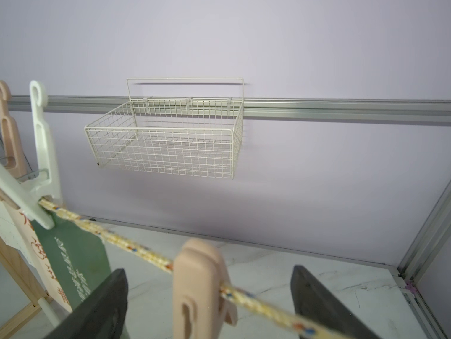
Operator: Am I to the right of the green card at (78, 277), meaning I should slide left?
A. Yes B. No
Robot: A
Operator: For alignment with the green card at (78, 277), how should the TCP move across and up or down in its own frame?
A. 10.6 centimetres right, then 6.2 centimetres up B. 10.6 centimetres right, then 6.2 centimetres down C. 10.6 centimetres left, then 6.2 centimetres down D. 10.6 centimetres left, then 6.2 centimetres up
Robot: C
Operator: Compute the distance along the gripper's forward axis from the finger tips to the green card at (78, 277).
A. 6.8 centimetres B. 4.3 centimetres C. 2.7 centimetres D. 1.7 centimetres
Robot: B
